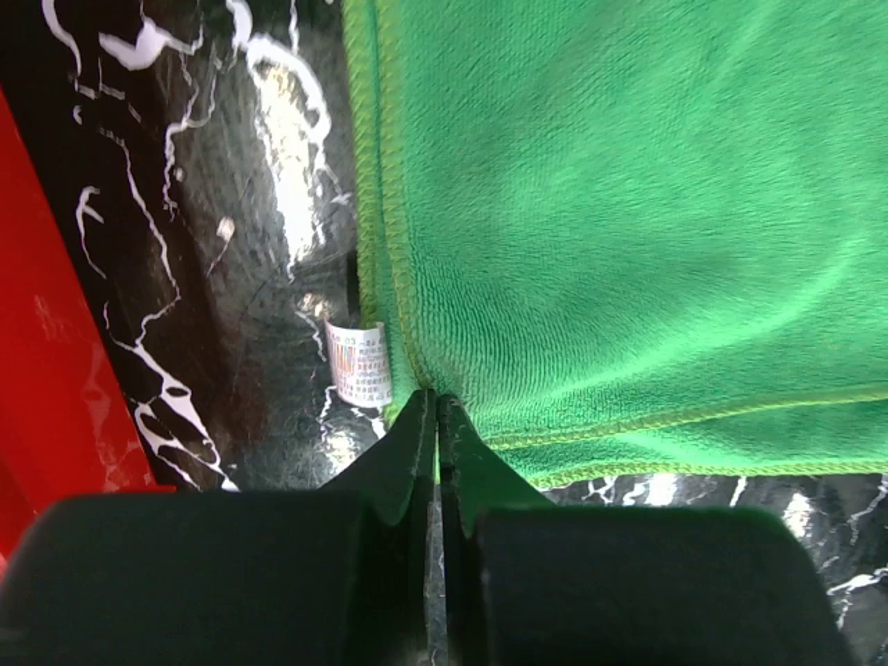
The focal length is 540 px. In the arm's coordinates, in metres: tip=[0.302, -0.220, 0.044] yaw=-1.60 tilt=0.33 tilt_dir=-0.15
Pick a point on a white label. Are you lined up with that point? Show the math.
White label: at (358, 353)
Going straight down, the gripper lands at: (437, 375)
Gap right in the image ≈ -0.024 m
Gap up in the image ≈ 0.005 m
Image right, in the arm's axes = (cos(yaw), sin(yaw)) = (cos(-1.60), sin(-1.60)) = (-0.029, -1.000)
Image up, in the arm's axes = (-sin(yaw), cos(yaw)) = (1.000, -0.029)
Move = gap right × image right + gap up × image up = -0.024 × (-0.029, -1.000) + 0.005 × (1.000, -0.029) = (0.006, 0.024) m
Target = tip + move = (0.302, -0.220) + (0.006, 0.024) = (0.308, -0.196) m
Length of the move = √(0.006² + 0.024²) = 0.025 m
Lined up (within 0.02 m)? 0.025 ≥ 0.02, so no
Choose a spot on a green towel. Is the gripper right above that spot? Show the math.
Green towel: at (625, 197)
Going straight down, the gripper lands at: (437, 375)
Gap right in the image ≈ 0.051 m
Gap up in the image ≈ 0.051 m
Image right, in the arm's axes = (cos(yaw), sin(yaw)) = (cos(-1.60), sin(-1.60)) = (-0.029, -1.000)
Image up, in the arm's axes = (-sin(yaw), cos(yaw)) = (1.000, -0.029)
Move = gap right × image right + gap up × image up = 0.051 × (-0.029, -1.000) + 0.051 × (1.000, -0.029) = (0.050, -0.052) m
Target = tip + move = (0.302, -0.220) + (0.050, -0.052) = (0.352, -0.272) m
Length of the move = √(0.050² + (-0.052)²) = 0.072 m
Lined up (within 0.02 m)? 0.072 ≥ 0.02, so no
